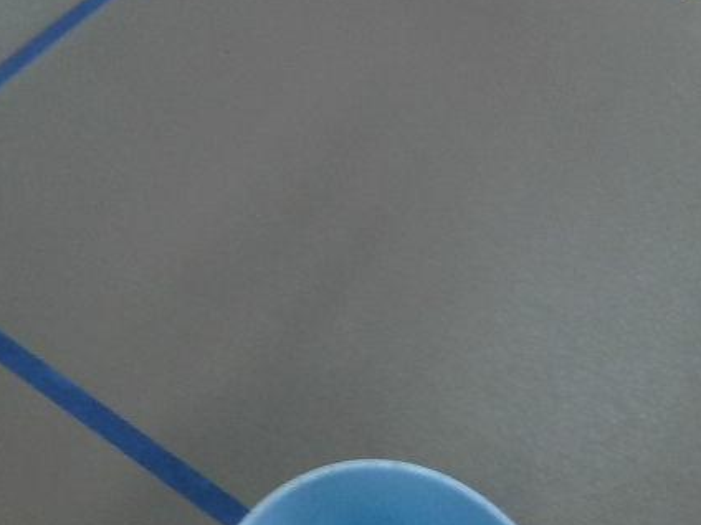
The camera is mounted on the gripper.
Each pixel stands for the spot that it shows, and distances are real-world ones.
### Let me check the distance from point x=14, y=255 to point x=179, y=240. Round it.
roughly 7 centimeters

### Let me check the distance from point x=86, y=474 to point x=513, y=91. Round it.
roughly 28 centimeters

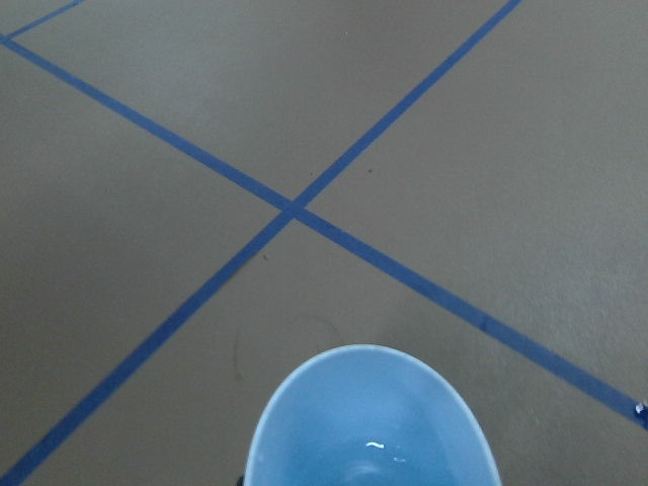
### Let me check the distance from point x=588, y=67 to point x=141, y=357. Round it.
roughly 38 centimeters

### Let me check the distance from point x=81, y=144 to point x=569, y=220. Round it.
roughly 35 centimeters

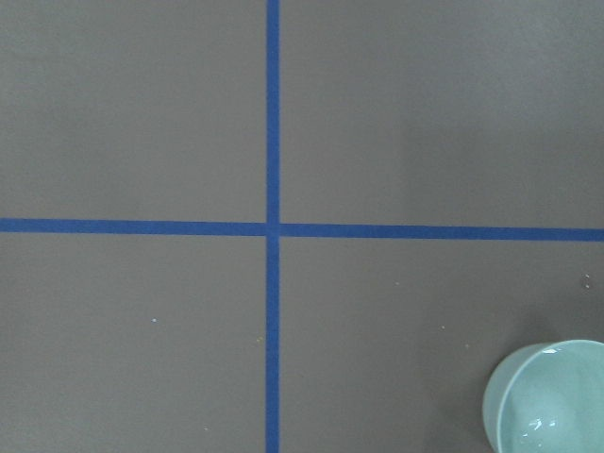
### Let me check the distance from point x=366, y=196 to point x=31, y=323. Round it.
roughly 27 centimeters

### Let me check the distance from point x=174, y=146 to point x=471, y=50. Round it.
roughly 25 centimeters

